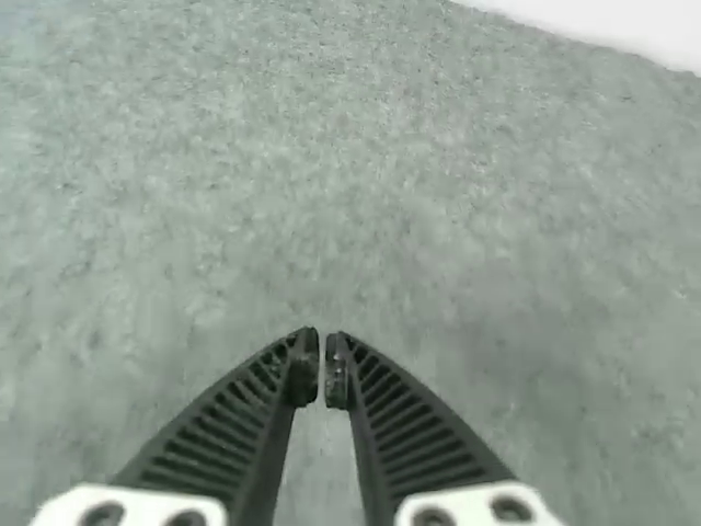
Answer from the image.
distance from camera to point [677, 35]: 33.1 centimetres.
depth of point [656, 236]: 30.1 centimetres.
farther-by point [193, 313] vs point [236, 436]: 16.7 centimetres.
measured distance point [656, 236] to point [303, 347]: 26.8 centimetres.
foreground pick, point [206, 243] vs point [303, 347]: Point [303, 347].
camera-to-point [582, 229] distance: 29.7 centimetres.
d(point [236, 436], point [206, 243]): 19.6 centimetres.
